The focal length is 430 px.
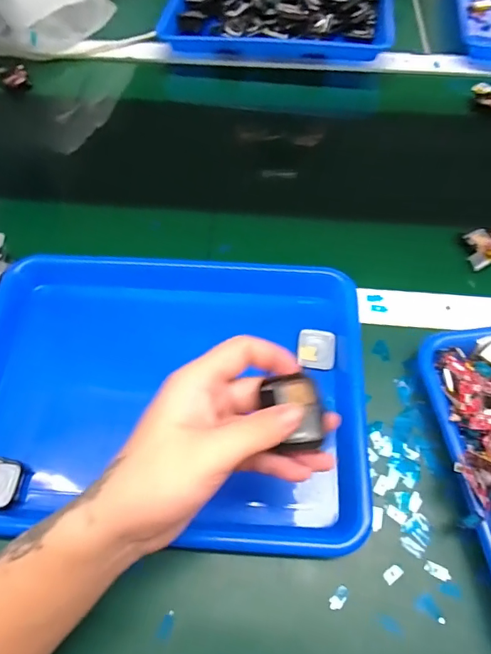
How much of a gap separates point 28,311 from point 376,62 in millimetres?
574

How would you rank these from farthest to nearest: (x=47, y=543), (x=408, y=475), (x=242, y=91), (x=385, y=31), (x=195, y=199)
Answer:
(x=195, y=199) → (x=242, y=91) → (x=385, y=31) → (x=408, y=475) → (x=47, y=543)

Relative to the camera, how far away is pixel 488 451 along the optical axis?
1.048ft

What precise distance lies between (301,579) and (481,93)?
634mm

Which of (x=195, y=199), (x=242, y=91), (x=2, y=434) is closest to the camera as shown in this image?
(x=2, y=434)

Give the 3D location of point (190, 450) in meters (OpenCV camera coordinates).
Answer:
(-0.027, 0.062, 0.212)

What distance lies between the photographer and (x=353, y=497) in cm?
31.4

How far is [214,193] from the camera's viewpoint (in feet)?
3.384

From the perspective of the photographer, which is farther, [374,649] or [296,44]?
[296,44]

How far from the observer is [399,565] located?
310 mm

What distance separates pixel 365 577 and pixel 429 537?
5.9 centimetres

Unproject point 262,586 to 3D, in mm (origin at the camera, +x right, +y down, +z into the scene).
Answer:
(12, 191, 307)

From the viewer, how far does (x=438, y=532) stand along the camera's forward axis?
324mm

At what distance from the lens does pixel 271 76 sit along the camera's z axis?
26.67 inches

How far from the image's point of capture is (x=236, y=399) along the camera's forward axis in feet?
0.840

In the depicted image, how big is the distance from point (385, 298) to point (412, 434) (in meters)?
0.137

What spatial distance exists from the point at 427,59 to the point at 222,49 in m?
0.293

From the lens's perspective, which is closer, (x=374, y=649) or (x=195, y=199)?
(x=374, y=649)

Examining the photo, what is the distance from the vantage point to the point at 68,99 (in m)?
0.711

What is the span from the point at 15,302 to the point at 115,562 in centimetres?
27.8

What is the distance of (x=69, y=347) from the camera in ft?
1.509

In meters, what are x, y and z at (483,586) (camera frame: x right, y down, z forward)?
(0.173, 0.189, 0.303)

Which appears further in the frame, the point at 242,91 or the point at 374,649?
the point at 242,91
